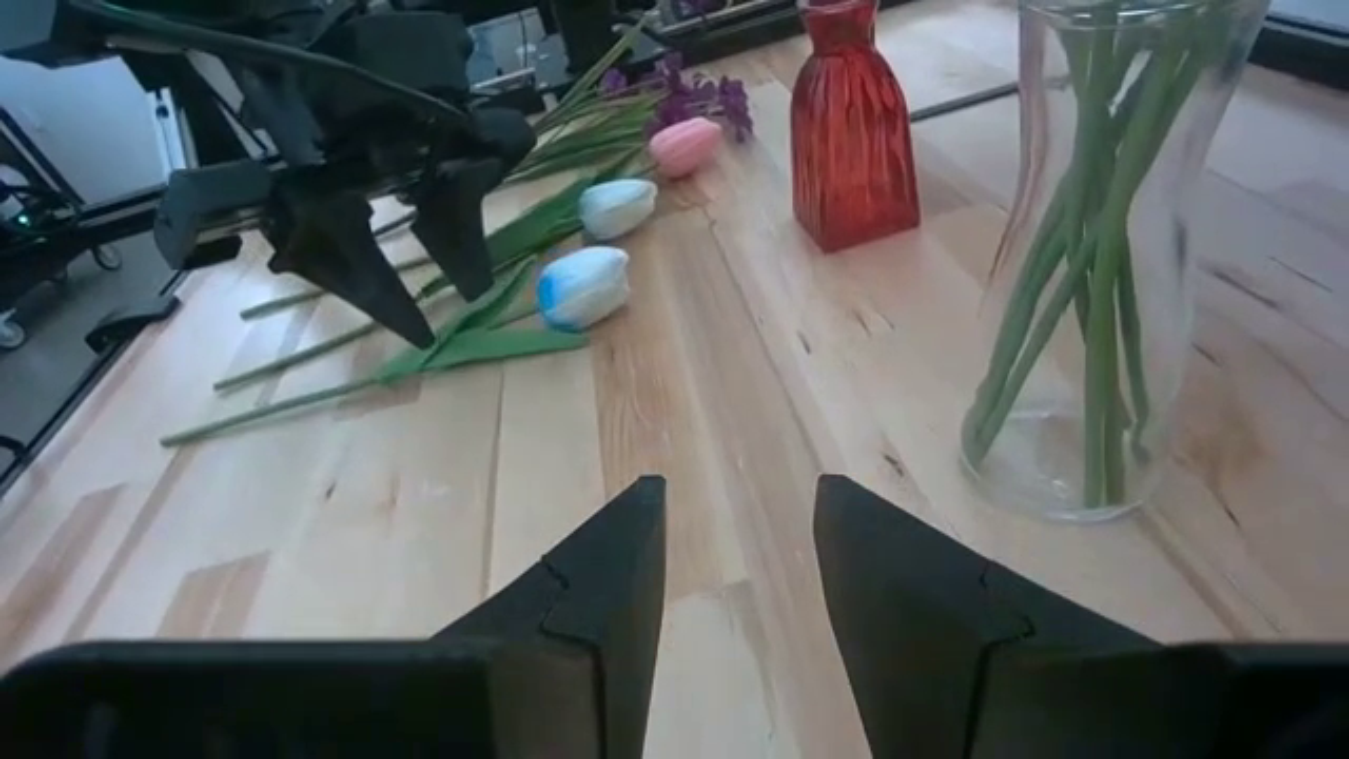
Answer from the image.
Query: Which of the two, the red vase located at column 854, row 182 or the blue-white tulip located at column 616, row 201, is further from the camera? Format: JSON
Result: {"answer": "blue-white tulip"}
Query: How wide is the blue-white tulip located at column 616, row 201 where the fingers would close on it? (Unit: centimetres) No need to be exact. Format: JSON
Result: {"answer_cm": 3}
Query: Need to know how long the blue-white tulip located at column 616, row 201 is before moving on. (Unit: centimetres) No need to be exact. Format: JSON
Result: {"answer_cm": 4}
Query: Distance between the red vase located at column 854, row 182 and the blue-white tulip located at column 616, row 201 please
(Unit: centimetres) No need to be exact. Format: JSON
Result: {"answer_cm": 14}
